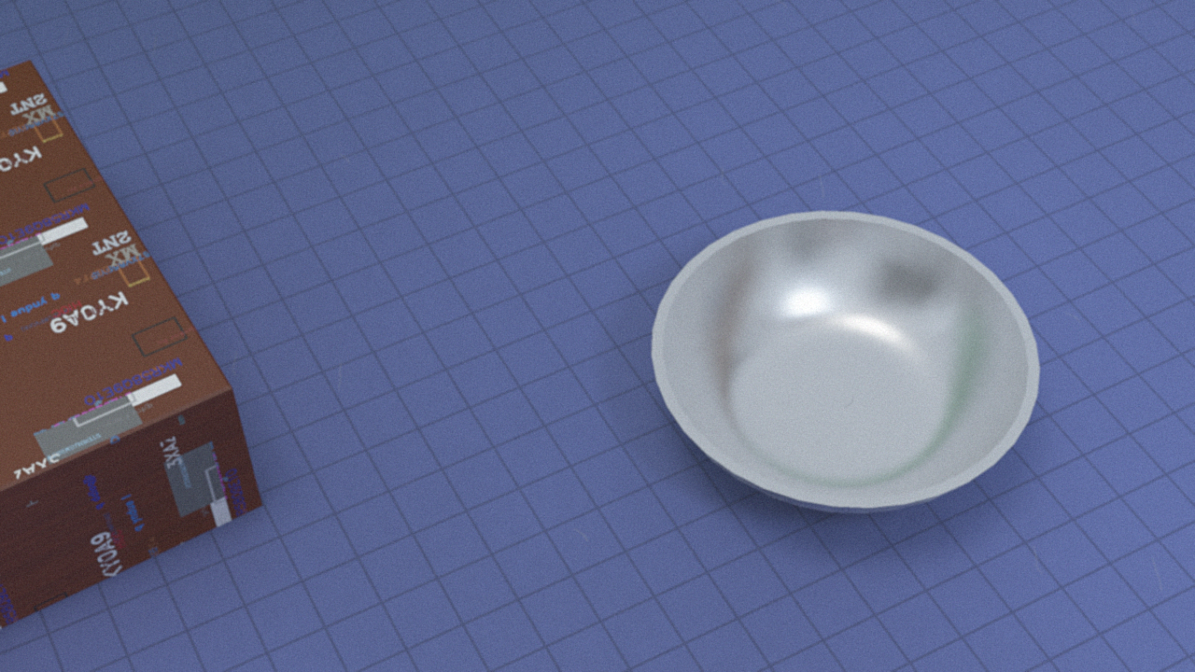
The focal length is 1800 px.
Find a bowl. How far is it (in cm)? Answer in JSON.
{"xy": [845, 361], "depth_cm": 51.9}
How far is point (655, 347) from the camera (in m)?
0.491
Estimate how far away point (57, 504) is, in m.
0.446
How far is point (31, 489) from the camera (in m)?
0.437
